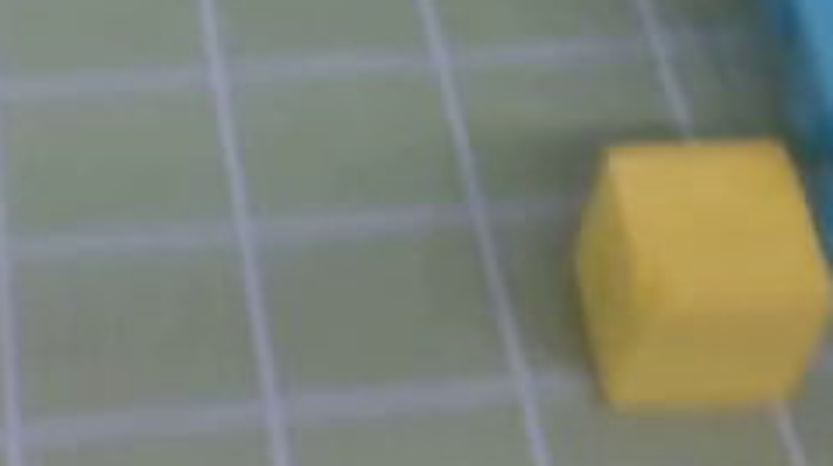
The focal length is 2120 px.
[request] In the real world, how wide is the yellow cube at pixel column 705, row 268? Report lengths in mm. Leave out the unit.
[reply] 53
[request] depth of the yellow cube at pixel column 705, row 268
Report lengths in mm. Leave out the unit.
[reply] 403
